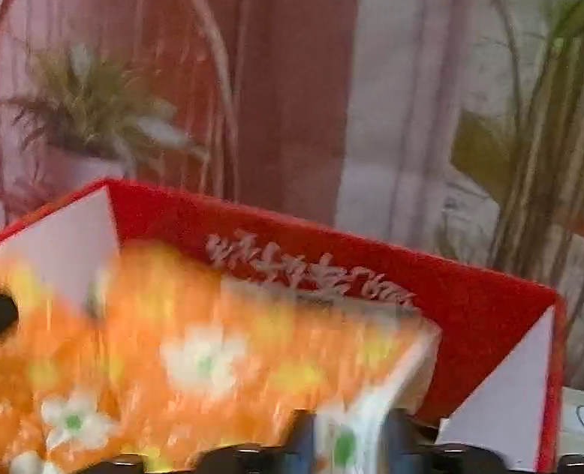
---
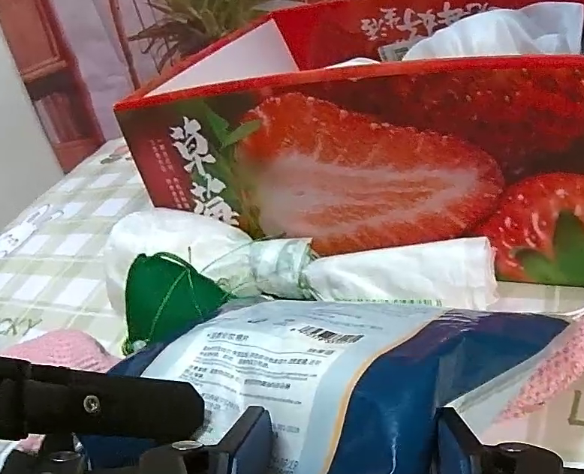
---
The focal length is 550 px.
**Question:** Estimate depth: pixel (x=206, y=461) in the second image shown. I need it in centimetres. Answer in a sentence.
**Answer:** The image puts pixel (x=206, y=461) in the second image shown at a depth of 9.9cm.

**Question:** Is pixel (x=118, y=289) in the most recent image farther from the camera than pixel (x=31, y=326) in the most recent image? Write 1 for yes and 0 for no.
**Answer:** 0

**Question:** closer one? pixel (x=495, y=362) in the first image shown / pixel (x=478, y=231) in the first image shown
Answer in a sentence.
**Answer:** In the depth comparison of pixel (x=495, y=362) in the first image shown and pixel (x=478, y=231) in the first image shown, the closer one is pixel (x=495, y=362) in the first image shown.

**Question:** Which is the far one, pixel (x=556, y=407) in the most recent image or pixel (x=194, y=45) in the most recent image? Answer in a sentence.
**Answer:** Of pixel (x=556, y=407) in the most recent image and pixel (x=194, y=45) in the most recent image, the more remote from the camera is pixel (x=194, y=45) in the most recent image.

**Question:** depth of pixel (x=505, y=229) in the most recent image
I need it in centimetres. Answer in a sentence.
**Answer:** Seen from the camera, pixel (x=505, y=229) in the most recent image lies at a depth of 27.4cm.

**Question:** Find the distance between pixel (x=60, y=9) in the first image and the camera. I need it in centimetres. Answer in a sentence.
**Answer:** Pixel (x=60, y=9) in the first image is at a depth of 57.0cm.

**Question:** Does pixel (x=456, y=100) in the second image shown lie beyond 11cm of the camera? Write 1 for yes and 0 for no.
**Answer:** 1

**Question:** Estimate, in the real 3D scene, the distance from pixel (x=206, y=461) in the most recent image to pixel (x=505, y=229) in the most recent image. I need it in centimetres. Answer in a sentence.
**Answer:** From pixel (x=206, y=461) in the most recent image to pixel (x=505, y=229) in the most recent image it is 22.1cm.

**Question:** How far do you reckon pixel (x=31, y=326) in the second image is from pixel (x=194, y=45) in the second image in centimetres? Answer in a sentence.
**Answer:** distance from pixel (x=31, y=326) in the second image to pixel (x=194, y=45) in the second image is roughly 52.5cm

